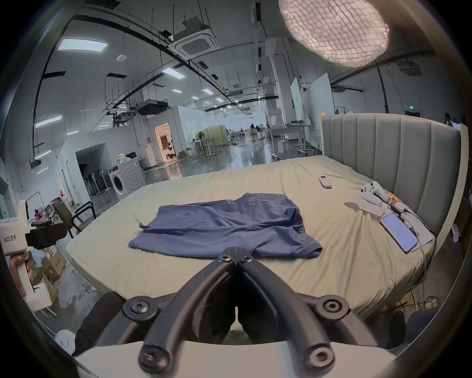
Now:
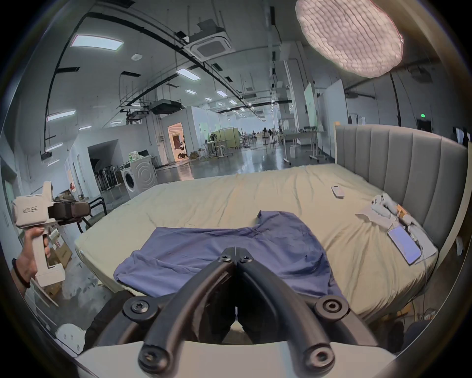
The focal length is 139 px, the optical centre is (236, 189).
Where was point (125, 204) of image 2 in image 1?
[113, 207]
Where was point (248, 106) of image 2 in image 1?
[235, 103]
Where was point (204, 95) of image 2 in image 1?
[190, 94]
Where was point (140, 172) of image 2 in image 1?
[128, 174]
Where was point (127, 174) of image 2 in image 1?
[115, 177]
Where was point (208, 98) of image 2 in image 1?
[195, 96]
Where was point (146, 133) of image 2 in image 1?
[133, 135]
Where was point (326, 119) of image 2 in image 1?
[313, 113]
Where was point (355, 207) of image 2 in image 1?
[344, 196]
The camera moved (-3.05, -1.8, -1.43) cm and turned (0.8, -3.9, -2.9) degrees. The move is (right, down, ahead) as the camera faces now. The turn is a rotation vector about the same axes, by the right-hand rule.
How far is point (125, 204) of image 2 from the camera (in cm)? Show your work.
Match in image 1: (113, 207)
Lens distortion: too large to triangulate
Estimated depth: about 104.3 cm
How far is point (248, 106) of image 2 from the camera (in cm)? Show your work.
Match in image 1: (235, 103)
Lens distortion: too large to triangulate
Estimated depth: about 649.2 cm
